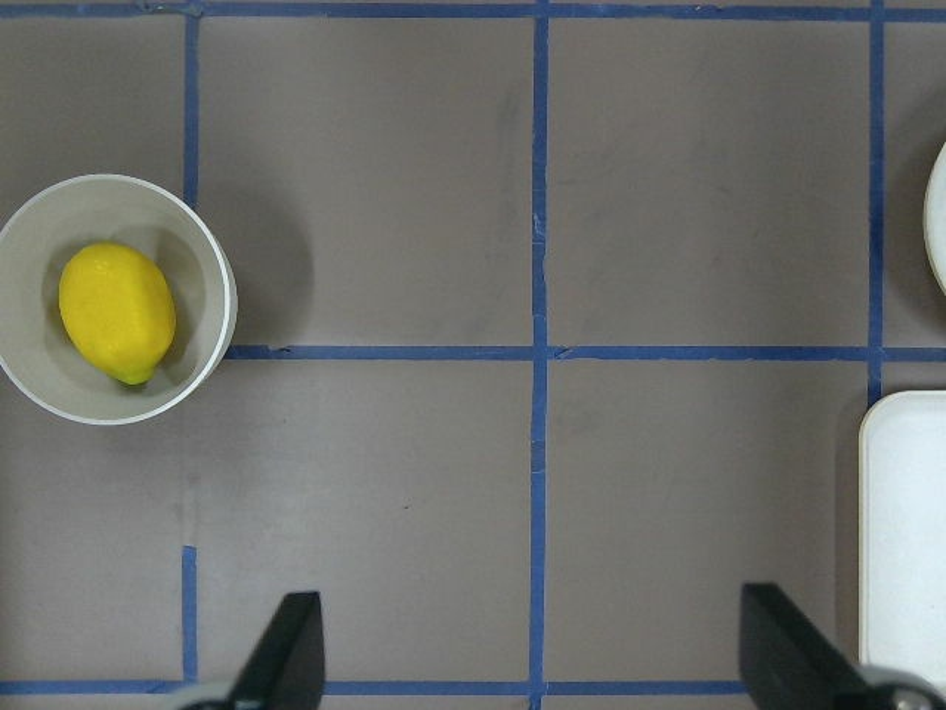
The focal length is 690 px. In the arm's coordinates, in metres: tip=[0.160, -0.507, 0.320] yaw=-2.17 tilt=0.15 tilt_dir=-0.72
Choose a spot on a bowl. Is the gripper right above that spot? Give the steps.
Bowl: pixel (83, 210)
Where the gripper would land: (490, 458)
Gap right in the picture: about -0.255 m
Gap up in the picture: about 0.167 m
Picture right, in the arm's axes = (cos(yaw), sin(yaw)) = (cos(-2.17), sin(-2.17)) = (-0.564, -0.826)
Picture up, in the arm's axes = (-sin(yaw), cos(yaw)) = (0.826, -0.564)
Move = gap right * picture right + gap up * picture up = -0.255 * (-0.564, -0.826) + 0.167 * (0.826, -0.564) = (0.282, 0.116) m
Goal = tip + move = (0.160, -0.507) + (0.282, 0.116) = (0.442, -0.391) m
Distance to move = sqrt(0.282^2 + 0.116^2) = 0.305 m
Lined up (within 0.02 m)? 0.305 >= 0.02, so no
